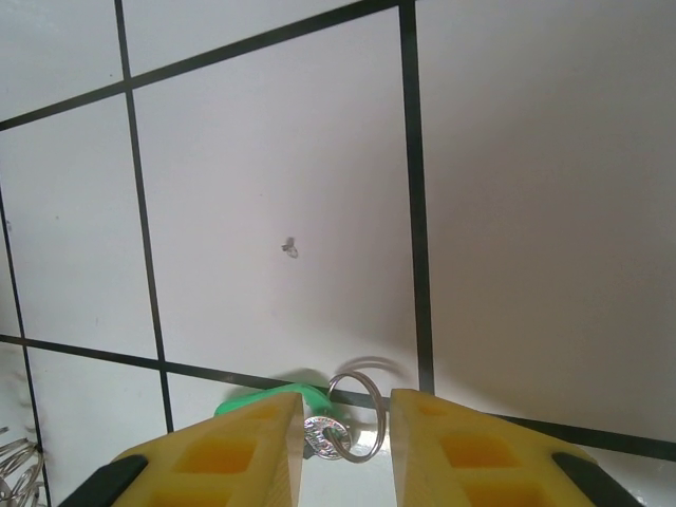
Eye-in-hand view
Q: Range to the disc at [322, 435]? Tell me briefly.
A: 12.0 cm from the camera.
Q: Distance, the disc at [322, 435] to point [454, 85]? Tell me briefly.
A: roughly 9.9 cm
Q: i need the depth for point [228, 425]
Answer in a sentence.
A: It's roughly 7.4 cm from the lens.
Q: distance camera point [266, 185]
Answer in a sentence.
A: It's roughly 12.0 cm from the lens.
